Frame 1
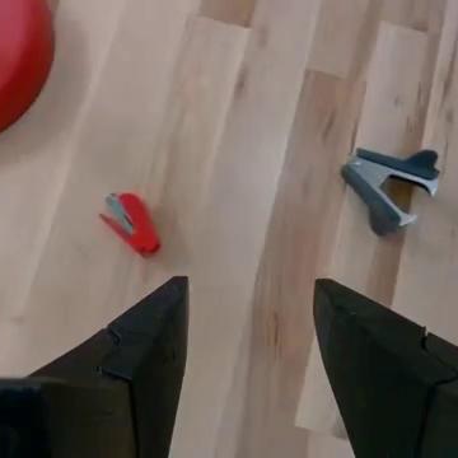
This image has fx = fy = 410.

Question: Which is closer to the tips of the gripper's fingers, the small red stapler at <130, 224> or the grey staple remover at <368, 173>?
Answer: the small red stapler

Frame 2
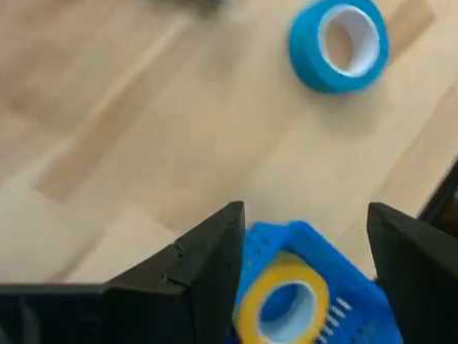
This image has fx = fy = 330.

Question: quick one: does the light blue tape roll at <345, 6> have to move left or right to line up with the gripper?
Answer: left

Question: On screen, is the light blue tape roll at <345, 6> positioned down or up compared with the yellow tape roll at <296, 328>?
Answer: up

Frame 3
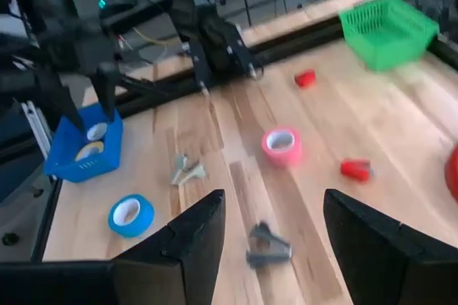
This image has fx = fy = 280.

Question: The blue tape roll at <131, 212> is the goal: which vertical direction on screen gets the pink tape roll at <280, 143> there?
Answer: down

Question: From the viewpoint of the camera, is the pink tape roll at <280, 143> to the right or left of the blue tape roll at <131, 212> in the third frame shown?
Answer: right

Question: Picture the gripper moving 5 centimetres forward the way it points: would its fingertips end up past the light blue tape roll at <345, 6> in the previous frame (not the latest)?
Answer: no

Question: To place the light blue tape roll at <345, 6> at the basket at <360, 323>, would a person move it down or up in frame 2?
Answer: down

